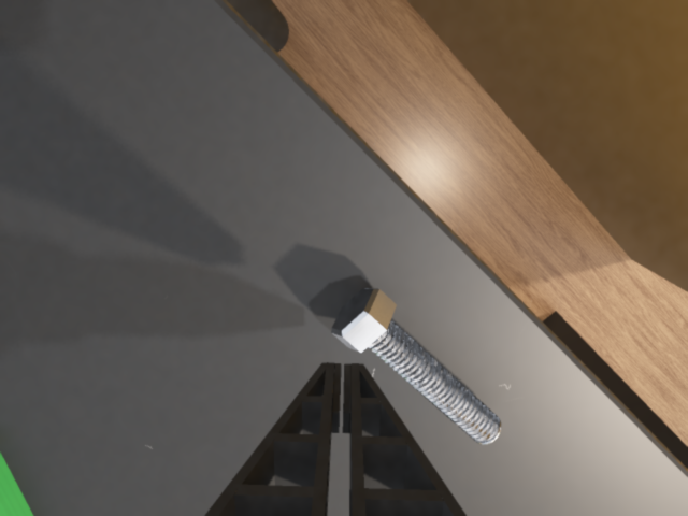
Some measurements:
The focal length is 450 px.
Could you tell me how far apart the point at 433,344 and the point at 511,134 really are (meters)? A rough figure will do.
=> 0.91 m
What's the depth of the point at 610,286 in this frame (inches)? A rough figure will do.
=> 44 in
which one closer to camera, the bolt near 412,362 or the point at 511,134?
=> the bolt near 412,362
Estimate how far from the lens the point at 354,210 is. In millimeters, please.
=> 188 mm
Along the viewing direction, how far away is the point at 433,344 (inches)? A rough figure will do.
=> 8 in
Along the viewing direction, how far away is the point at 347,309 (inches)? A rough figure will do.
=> 8 in
